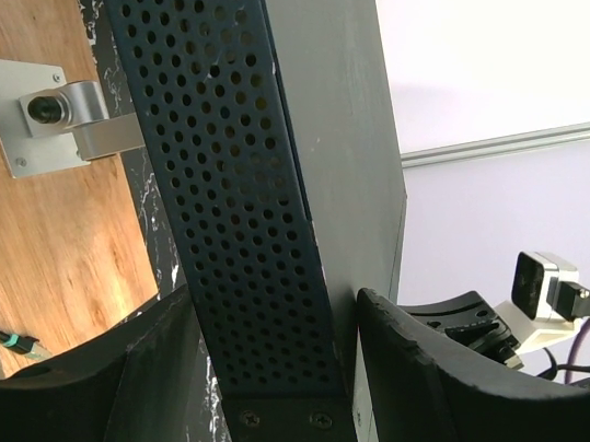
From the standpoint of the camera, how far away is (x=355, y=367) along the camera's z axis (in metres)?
0.136

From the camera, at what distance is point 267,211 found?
0.377ft

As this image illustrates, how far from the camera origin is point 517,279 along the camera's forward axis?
0.317 m

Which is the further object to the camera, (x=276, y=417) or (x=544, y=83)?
(x=544, y=83)

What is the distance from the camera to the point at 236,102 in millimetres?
107

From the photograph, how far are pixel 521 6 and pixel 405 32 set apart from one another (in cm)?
21.7

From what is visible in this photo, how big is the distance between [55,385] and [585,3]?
105.0 cm

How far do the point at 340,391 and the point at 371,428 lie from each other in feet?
0.121

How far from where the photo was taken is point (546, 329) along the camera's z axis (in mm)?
286

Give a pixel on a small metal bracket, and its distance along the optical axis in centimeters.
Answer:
(55, 111), 36.2 centimeters

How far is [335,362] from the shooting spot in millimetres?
121

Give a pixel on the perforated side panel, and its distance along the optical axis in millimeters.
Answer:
(241, 194), 113 millimeters

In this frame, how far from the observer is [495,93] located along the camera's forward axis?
0.912 metres

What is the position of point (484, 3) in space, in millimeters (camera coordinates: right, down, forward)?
(367, -422, 850)

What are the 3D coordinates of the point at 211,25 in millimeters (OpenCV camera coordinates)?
(-20, -46, 102)

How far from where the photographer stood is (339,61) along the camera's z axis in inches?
7.37

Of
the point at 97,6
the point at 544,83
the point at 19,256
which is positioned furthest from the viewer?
the point at 544,83

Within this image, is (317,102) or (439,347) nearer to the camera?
(439,347)

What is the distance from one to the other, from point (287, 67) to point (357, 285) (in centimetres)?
8.2
